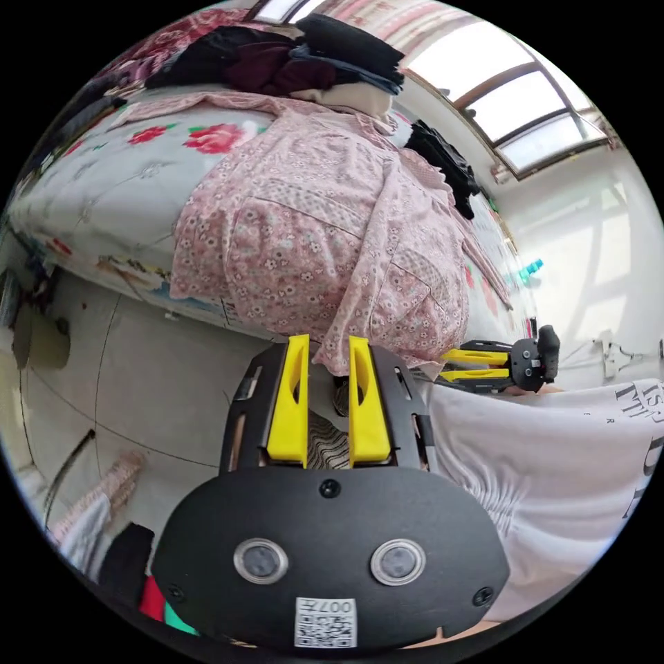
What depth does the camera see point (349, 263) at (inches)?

10.3 inches

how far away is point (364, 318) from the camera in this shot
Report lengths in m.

0.263 meters

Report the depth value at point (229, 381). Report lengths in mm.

933 millimeters

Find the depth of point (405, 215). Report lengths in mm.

337 millimeters

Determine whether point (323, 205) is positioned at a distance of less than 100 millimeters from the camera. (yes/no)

no

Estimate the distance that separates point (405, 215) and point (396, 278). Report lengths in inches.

6.7 inches

